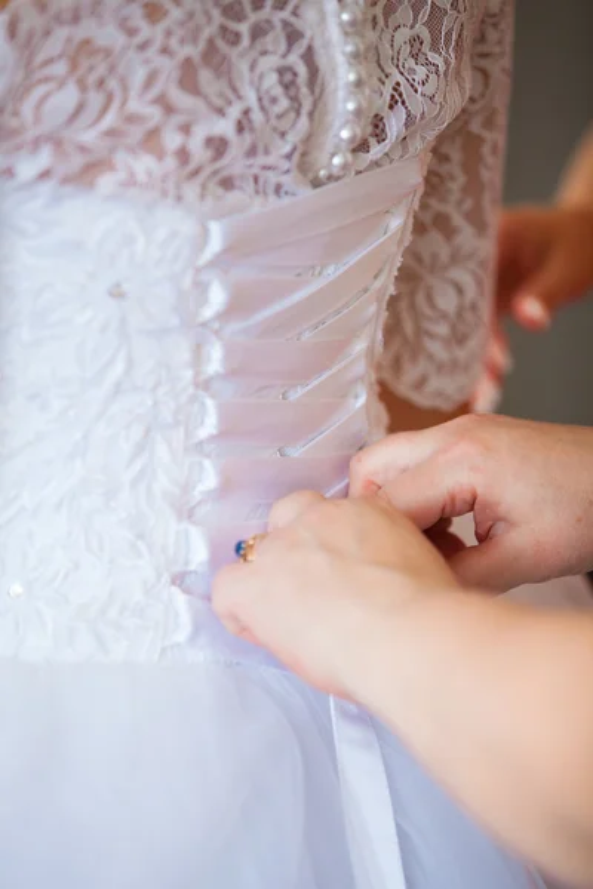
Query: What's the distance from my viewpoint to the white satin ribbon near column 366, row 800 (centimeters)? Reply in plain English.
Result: 71.6 cm.
